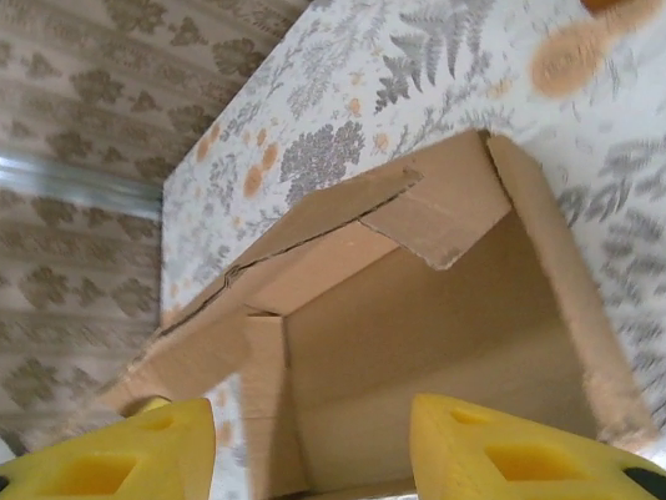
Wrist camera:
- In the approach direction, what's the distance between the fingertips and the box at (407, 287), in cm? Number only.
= 23.6
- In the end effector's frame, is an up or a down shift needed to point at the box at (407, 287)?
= down
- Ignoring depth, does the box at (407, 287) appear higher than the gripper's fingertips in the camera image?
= yes
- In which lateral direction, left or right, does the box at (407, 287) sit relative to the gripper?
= right
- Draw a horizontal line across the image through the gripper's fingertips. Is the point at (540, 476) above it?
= no
